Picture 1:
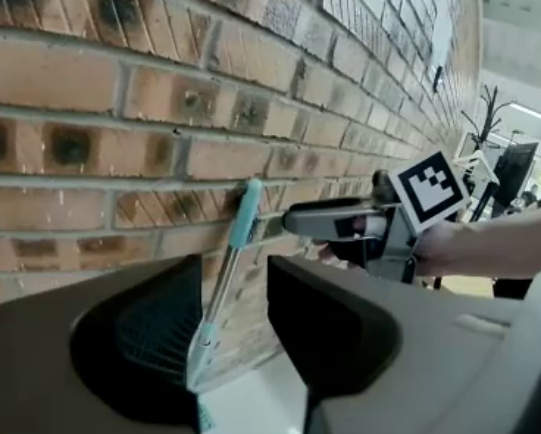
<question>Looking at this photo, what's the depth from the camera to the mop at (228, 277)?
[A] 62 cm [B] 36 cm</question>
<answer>B</answer>
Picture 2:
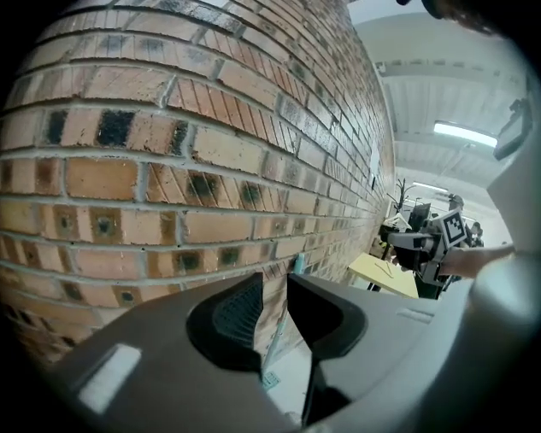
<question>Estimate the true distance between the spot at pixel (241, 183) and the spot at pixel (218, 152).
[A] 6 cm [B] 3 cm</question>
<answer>A</answer>
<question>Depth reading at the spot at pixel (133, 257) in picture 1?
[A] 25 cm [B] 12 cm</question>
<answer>A</answer>
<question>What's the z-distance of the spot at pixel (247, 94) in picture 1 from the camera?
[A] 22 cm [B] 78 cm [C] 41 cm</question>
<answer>A</answer>
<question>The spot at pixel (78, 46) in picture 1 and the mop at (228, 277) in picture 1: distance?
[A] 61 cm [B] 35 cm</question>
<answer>B</answer>
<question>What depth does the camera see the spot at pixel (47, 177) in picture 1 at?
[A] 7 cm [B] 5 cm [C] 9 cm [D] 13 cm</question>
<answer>D</answer>
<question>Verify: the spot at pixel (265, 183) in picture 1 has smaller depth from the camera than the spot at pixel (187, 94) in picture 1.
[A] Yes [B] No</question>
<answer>B</answer>
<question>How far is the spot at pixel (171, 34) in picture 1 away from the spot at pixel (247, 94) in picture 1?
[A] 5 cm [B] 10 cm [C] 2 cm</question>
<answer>B</answer>
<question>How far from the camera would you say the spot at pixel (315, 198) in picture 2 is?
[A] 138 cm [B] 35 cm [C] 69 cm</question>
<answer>B</answer>
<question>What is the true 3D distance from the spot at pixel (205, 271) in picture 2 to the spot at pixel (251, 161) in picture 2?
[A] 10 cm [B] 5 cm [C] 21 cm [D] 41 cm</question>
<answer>C</answer>
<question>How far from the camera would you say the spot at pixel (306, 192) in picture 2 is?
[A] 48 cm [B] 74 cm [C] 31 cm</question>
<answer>C</answer>
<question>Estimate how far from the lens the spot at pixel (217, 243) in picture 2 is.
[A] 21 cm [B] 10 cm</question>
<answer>A</answer>
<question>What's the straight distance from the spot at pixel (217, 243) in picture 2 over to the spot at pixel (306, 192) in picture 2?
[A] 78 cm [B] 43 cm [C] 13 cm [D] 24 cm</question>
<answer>D</answer>
